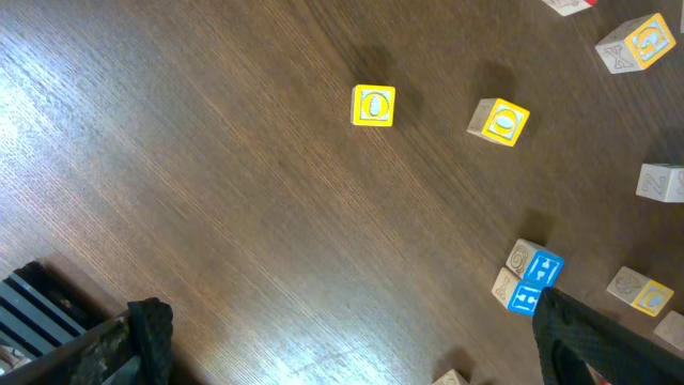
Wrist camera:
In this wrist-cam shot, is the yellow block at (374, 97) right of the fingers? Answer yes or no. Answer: Yes.
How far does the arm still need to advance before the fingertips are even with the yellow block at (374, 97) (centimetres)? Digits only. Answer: 20.1
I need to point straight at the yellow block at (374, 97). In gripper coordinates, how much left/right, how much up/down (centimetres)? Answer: right: 2.5, then up: 2.1
